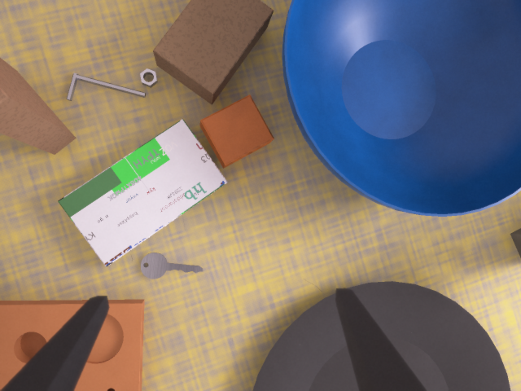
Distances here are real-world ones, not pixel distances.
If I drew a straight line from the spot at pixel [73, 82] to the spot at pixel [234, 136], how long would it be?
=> Around 14 centimeters.
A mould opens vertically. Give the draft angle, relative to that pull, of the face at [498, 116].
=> Around 48°.
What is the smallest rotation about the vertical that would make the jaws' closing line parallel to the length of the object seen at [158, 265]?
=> Around 17°.
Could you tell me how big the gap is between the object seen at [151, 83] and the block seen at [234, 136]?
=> Around 5 centimeters.
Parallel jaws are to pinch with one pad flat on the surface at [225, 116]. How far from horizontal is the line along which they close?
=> Around 90°.
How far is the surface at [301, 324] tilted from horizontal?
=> Around 14°.
